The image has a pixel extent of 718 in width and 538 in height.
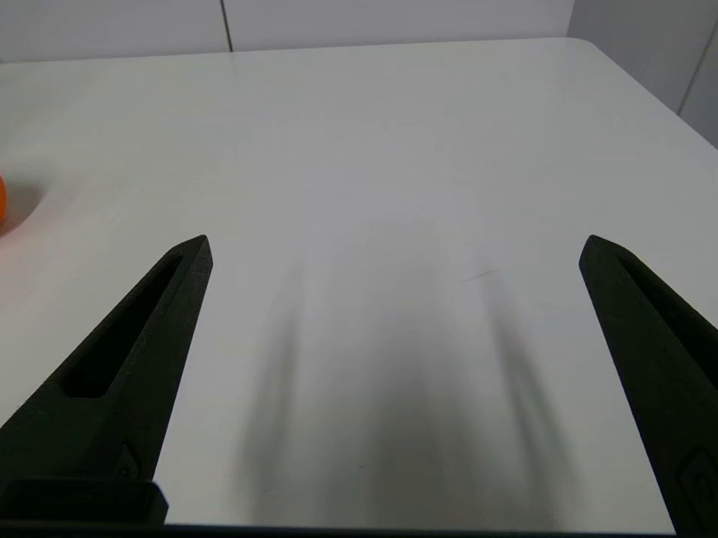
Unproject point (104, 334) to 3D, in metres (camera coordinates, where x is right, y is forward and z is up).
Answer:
(-0.050, 0.093, -0.013)

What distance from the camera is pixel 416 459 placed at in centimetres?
19.6

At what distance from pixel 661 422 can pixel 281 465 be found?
0.142 metres

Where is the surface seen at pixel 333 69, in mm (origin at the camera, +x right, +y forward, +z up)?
(-26, 492, 204)

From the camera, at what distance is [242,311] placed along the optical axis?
0.824 feet

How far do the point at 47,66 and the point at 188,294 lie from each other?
1.794 ft

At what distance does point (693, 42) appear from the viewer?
0.581 meters

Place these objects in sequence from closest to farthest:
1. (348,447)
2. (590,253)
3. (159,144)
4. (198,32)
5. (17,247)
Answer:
(590,253), (348,447), (17,247), (159,144), (198,32)

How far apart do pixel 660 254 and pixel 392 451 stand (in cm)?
19.9

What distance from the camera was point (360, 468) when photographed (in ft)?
0.633

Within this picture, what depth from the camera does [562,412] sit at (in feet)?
0.688

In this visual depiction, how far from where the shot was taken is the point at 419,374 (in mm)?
224

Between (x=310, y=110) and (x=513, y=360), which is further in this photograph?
(x=310, y=110)

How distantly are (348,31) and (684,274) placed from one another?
41.9cm

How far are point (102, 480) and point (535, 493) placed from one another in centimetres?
16.8

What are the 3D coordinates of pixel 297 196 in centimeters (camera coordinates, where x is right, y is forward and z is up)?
(-4.2, 32.7, 4.9)

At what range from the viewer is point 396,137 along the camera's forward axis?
38.5cm

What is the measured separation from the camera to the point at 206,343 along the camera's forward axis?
23.5cm

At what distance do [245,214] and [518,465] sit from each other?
0.703 feet

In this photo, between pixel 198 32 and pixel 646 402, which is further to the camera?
pixel 198 32

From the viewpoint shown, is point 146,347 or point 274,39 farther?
point 274,39

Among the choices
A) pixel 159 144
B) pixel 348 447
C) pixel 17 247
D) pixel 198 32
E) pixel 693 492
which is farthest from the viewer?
pixel 198 32

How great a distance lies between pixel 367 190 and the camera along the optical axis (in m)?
0.331
